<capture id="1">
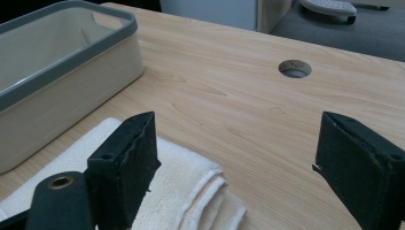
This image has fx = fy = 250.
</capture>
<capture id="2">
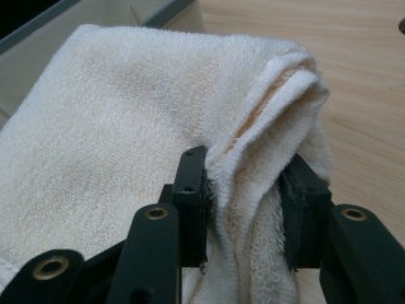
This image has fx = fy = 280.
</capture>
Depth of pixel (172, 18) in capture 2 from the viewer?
About 28.0 cm
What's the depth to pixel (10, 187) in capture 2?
About 11.9 cm
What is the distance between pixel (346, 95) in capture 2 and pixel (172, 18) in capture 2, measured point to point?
About 18.7 cm
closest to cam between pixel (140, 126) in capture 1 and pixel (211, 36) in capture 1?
Pixel (140, 126) in capture 1
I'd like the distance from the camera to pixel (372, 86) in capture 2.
About 24.8 cm
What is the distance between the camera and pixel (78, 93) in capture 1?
About 31.6 cm
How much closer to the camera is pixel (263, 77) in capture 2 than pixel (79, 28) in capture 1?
37.4 cm
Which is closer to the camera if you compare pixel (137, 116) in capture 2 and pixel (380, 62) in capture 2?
Pixel (137, 116) in capture 2
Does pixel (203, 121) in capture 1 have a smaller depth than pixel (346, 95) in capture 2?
No
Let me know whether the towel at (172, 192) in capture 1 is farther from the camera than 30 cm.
No
